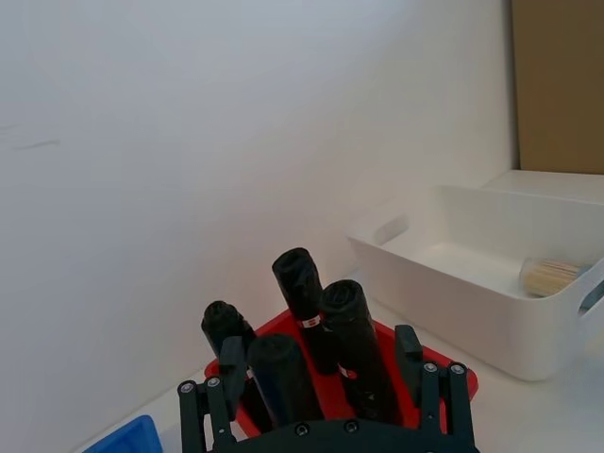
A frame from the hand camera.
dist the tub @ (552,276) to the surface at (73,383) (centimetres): 58.7
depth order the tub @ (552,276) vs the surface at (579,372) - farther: tub @ (552,276)
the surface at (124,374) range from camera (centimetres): 46.8
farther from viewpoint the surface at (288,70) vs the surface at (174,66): surface at (288,70)
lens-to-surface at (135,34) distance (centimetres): 41.8
